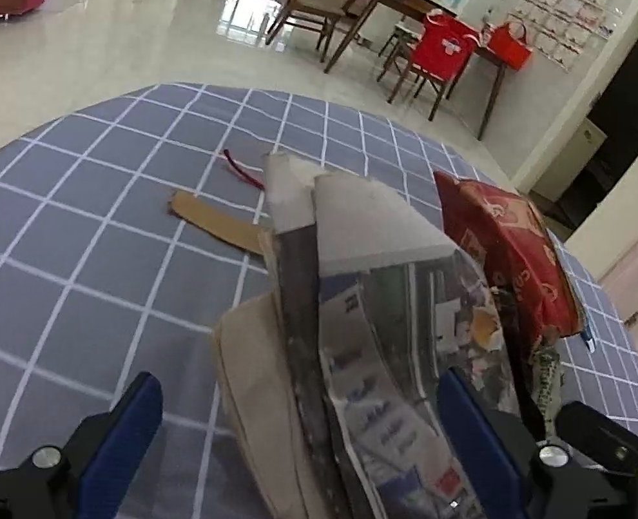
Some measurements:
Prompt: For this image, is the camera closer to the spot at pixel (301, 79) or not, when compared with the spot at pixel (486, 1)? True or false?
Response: true

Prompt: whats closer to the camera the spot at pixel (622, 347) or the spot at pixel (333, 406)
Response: For the spot at pixel (622, 347) versus the spot at pixel (333, 406), closer to the camera is the spot at pixel (333, 406).

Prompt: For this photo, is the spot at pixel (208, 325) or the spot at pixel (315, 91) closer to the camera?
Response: Measured from the camera, the closer of the spot at pixel (208, 325) and the spot at pixel (315, 91) is the spot at pixel (208, 325).

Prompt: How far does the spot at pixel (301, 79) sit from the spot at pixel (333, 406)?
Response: The spot at pixel (301, 79) lies at a distance from the spot at pixel (333, 406) of about 2.53 metres.

